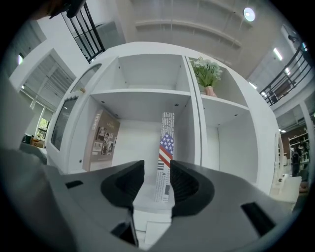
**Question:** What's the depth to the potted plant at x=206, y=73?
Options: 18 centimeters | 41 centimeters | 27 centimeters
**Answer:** 27 centimeters

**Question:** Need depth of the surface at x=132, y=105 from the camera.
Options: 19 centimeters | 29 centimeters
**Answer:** 29 centimeters

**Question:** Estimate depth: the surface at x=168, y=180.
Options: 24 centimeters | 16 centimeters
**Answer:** 16 centimeters

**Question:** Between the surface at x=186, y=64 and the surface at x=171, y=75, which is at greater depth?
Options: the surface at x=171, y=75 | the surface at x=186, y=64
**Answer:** the surface at x=171, y=75

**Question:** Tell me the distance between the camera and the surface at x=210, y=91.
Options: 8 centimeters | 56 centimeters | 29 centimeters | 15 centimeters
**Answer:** 29 centimeters

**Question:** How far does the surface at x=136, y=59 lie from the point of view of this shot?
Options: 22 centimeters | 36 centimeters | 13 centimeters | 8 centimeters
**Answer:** 36 centimeters

